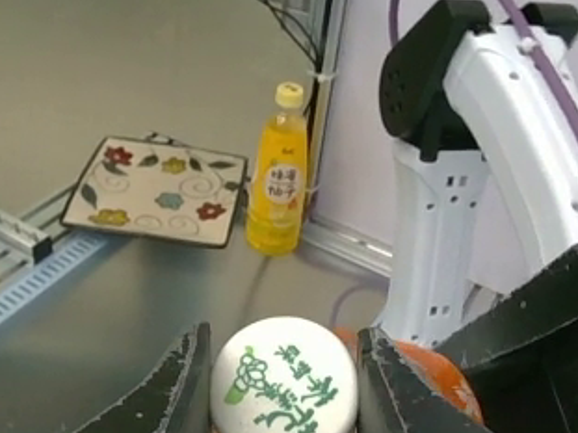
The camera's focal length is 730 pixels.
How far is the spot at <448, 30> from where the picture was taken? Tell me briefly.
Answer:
That's 17.5 inches.
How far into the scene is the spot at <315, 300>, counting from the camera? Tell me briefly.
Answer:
Depth: 34.2 inches.
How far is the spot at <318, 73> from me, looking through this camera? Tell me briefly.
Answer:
Maybe 34.1 inches.
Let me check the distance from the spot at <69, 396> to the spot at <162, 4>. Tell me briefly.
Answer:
Looks like 23.2 inches.
